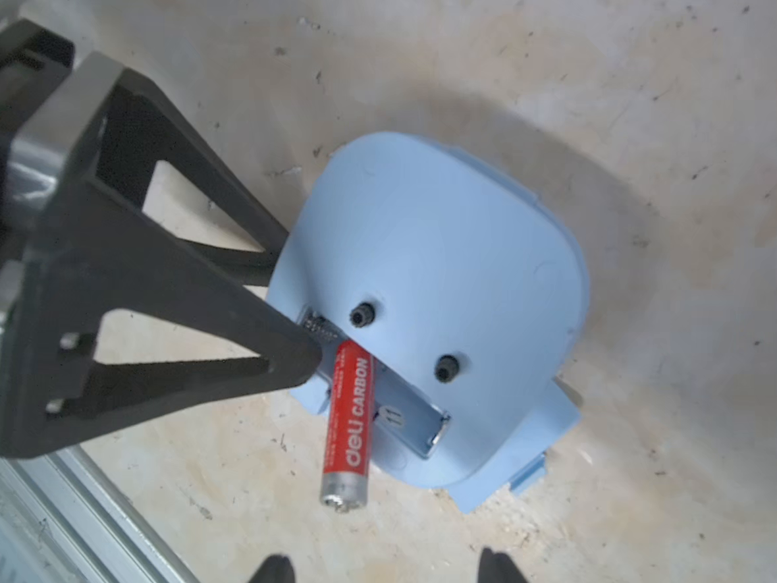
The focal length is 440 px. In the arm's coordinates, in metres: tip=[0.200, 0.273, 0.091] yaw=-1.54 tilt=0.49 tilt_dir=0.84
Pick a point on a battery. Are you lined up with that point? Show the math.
Battery: at (349, 423)
Spot straight below the gripper: (441, 468)
Gap right in the picture ≈ -0.025 m
Gap up in the picture ≈ 0.015 m
Picture right, in the arm's axes = (cos(yaw), sin(yaw)) = (cos(-1.54), sin(-1.54)) = (0.031, -1.000)
Picture up, in the arm's axes = (-sin(yaw), cos(yaw)) = (1.000, 0.031)
Move = gap right × picture right + gap up × picture up = -0.025 × (0.031, -1.000) + 0.015 × (1.000, 0.031) = (0.014, 0.025) m
Goal = tip + move = (0.200, 0.273) + (0.014, 0.025) = (0.214, 0.298) m
Distance to move = √(0.014² + 0.025²) = 0.029 m
Lined up (within 0.02 m)? 0.029 ≥ 0.02, so no
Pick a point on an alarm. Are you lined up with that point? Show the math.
Alarm: at (433, 244)
Spot straight below the gripper: (441, 468)
Gap right in the picture ≈ -0.003 m
Gap up in the picture ≈ 0.063 m
Picture right, in the arm's axes = (cos(yaw), sin(yaw)) = (cos(-1.54), sin(-1.54)) = (0.031, -1.000)
Picture up, in the arm's axes = (-sin(yaw), cos(yaw)) = (1.000, 0.031)
Move = gap right × picture right + gap up × picture up = -0.003 × (0.031, -1.000) + 0.063 × (1.000, 0.031) = (0.063, 0.005) m
Goal = tip + move = (0.200, 0.273) + (0.063, 0.005) = (0.263, 0.278) m
Distance to move = √(0.063² + 0.005²) = 0.063 m
Lined up (within 0.02 m)? 0.063 ≥ 0.02, so no
